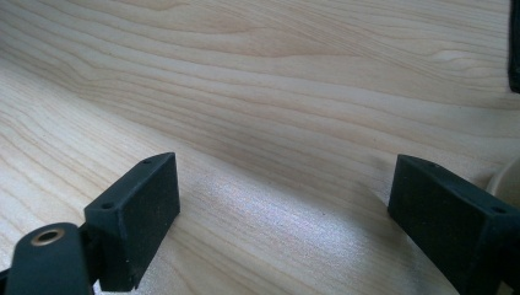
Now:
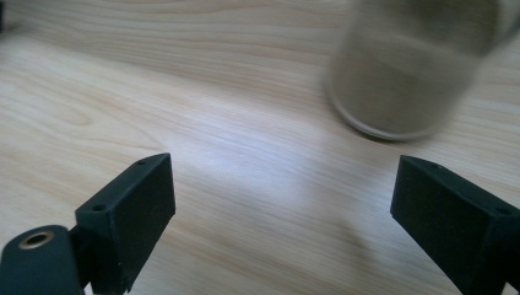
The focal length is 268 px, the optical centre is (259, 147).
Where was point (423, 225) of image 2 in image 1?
on the gripper
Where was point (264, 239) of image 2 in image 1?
out of view
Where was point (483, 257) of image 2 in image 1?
on the gripper
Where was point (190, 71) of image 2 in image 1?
[247, 157]
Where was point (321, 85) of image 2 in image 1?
hidden
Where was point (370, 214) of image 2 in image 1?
out of view
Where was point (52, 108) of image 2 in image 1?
[34, 198]
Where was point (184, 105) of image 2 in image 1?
[237, 220]
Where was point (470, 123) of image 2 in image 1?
out of view
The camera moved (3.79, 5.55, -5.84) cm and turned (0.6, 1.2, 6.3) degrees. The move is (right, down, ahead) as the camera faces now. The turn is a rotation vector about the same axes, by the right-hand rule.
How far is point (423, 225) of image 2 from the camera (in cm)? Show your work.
Same point in image 1: it moves with the camera, so can't triangulate
Depth by eye ≈ 7.7 cm
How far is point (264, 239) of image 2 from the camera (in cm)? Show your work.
Same point in image 1: out of view, so can't triangulate
Depth by eye ≈ 12.1 cm
